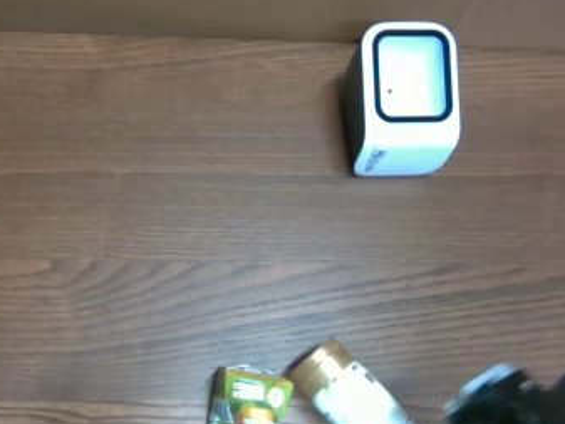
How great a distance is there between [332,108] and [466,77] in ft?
0.522

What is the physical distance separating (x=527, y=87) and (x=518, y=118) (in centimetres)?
4.3

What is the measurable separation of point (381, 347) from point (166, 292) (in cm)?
19.5

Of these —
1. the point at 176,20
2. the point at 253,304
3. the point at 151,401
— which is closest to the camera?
the point at 151,401

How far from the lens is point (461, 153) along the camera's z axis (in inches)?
23.32

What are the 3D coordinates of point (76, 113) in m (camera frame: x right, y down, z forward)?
(-0.206, -0.099, 0.523)

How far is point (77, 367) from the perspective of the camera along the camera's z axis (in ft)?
1.404

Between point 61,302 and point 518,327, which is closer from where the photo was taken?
point 61,302

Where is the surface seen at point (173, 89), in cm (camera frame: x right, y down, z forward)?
(-11.3, -12.5, 55.6)

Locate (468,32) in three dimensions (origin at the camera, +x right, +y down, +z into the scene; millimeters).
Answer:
(196, -193, 636)

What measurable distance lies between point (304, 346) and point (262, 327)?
0.039m

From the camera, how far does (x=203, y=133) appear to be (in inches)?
21.33

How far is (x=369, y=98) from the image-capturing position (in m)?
0.511

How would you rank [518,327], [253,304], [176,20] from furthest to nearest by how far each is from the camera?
[176,20] > [518,327] > [253,304]

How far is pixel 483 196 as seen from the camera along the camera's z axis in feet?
1.891

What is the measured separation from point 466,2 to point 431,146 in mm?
178

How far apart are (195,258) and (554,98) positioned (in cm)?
43.2

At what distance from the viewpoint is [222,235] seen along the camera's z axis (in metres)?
0.502

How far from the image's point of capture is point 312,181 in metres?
0.544

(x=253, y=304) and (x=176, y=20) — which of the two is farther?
(x=176, y=20)

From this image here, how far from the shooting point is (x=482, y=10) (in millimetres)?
607

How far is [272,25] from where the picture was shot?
598 mm

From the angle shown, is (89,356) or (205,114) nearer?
(89,356)
